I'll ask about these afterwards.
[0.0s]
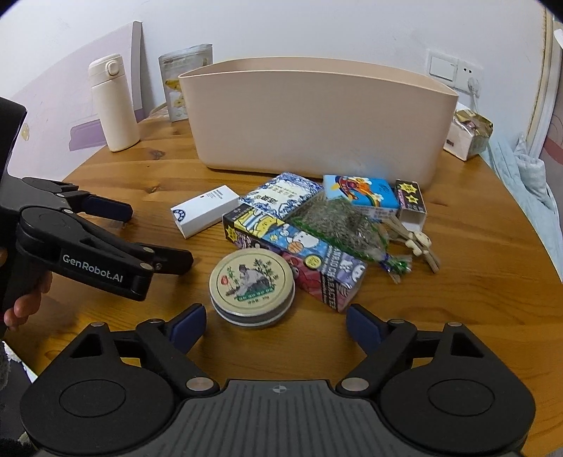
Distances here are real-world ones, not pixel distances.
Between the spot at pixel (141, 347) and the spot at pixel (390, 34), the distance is 74 centimeters.
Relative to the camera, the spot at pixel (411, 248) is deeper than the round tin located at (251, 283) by 3 centimeters.
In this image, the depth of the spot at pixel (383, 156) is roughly 23 centimeters.
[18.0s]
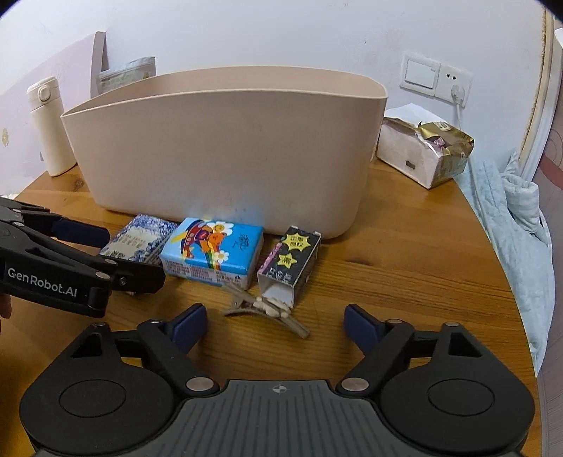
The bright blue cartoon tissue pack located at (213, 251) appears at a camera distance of 17 centimeters.
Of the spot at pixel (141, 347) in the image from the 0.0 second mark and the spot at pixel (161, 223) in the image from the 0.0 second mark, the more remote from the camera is the spot at pixel (161, 223) in the image from the 0.0 second mark.
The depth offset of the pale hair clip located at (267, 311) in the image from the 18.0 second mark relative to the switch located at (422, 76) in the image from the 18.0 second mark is -28 centimeters.
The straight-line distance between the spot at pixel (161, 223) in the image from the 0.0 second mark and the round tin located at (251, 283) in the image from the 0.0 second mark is 13 centimeters.
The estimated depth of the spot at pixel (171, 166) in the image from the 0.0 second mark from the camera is 32 centimeters.
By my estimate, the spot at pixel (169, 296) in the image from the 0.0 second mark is 18 centimeters from the camera.
